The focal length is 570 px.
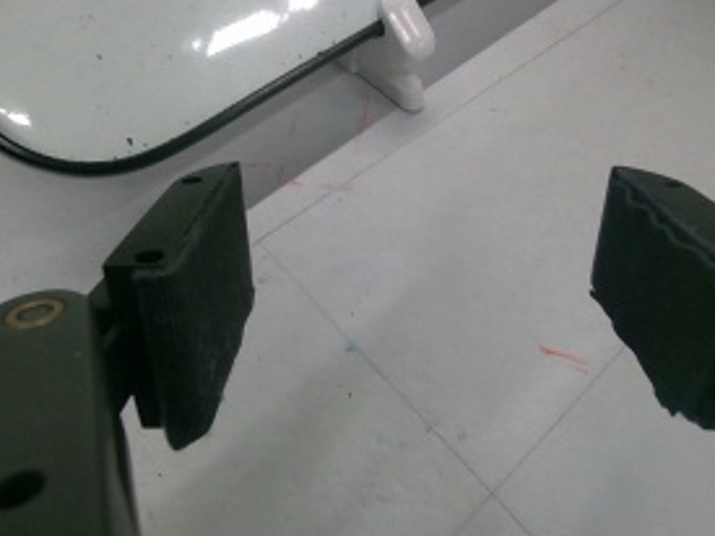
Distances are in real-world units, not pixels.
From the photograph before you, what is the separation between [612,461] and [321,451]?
72mm

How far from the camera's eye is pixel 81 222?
167 mm

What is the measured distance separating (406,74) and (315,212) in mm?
56

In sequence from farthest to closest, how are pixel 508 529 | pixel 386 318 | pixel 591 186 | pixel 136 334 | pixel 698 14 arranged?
1. pixel 698 14
2. pixel 591 186
3. pixel 386 318
4. pixel 508 529
5. pixel 136 334

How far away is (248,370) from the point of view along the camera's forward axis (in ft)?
0.479

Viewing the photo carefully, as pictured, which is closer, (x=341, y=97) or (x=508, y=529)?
(x=508, y=529)

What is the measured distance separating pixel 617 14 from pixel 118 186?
20.4cm

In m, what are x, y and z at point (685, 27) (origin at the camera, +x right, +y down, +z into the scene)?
(0.136, -0.100, 0.223)

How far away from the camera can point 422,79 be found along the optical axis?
20.2 cm

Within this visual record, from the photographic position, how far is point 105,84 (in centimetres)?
13.5

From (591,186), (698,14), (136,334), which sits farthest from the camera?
(698,14)

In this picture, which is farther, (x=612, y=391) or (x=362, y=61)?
(x=362, y=61)

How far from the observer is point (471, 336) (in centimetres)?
15.3

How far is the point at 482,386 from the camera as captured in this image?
0.146 m

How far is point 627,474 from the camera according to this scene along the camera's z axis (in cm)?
13.6

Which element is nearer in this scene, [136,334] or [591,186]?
[136,334]

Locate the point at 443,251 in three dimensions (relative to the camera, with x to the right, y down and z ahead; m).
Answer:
(0.026, -0.005, 0.166)

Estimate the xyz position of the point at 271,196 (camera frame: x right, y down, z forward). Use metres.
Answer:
(-0.026, -0.022, 0.174)

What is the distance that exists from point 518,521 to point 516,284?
63mm

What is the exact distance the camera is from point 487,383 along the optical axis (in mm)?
146

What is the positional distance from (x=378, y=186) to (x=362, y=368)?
0.196 feet

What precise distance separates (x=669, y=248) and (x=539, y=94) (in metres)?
0.131

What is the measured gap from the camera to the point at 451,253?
6.53 inches
